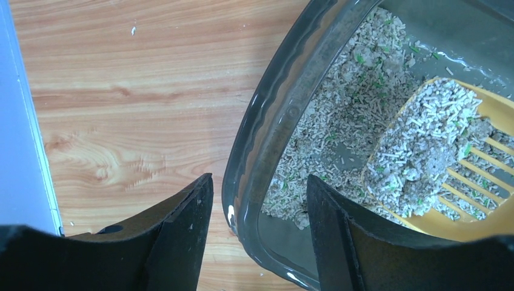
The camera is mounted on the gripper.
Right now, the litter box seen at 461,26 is 20.0 cm from the gripper tips.
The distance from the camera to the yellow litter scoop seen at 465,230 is 26.2 cm.
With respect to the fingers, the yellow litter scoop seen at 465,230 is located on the right.
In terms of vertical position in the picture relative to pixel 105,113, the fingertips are further down.
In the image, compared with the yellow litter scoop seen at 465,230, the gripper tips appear higher.
